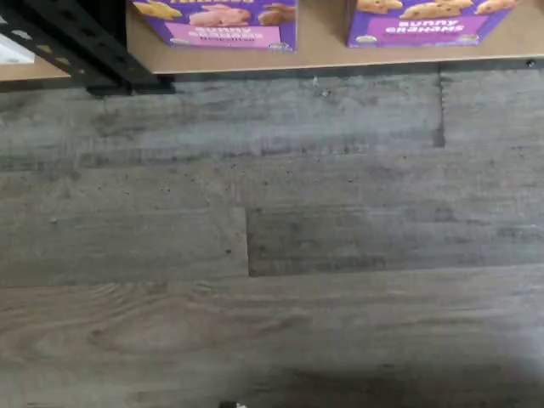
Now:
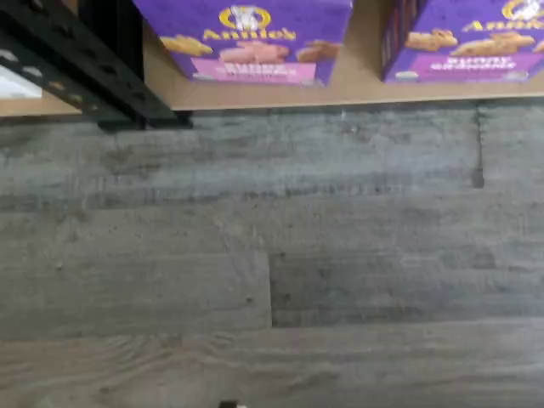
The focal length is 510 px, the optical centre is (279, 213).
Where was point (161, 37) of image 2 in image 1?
[135, 2]
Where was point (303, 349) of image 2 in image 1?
[277, 296]
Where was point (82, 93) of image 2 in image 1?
[69, 57]
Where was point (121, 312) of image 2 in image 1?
[111, 262]
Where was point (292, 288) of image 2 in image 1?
[267, 240]
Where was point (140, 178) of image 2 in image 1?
[127, 140]
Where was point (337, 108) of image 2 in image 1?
[308, 72]
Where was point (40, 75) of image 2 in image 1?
[29, 38]
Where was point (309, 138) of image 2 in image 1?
[283, 102]
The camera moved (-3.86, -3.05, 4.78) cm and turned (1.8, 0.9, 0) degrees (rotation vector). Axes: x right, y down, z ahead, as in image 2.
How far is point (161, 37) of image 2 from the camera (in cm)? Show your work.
In image 1: (135, 2)
Lens distortion: small
Corrected for the turn = (135, 2) rotated by (-1.8, -0.9, 0) degrees = (128, 20)
Parallax in x = 128 − 161 = -33 px
Pixels from centre = 128 − 279 = -151 px
Depth = (focal length × move right − pixels from centre × move ahead) ÷ parallax = (510 × (-3.86) − (-151) × 4.78) ÷ (-33) = (-1968.6 − (-721.78)) ÷ (-33) = -1246.82 ÷ (-33) = 37.8 cm
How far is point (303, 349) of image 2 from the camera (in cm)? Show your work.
In image 1: (277, 296)
Lens distortion: small
Corrected for the turn = (277, 296) rotated by (-1.8, -0.9, 0) degrees = (269, 313)
Parallax in y = 313 − 349 = -36 px
Pixels from centre = 313 − 213 = 100 px
Depth = (focal length × move down − pixels from centre × move ahead) ÷ parallax = (510 × (-3.05) − 100 × 4.78) ÷ (-36) = (-1555.5 − 478) ÷ (-36) = -2033.5 ÷ (-36) = 56.5 cm
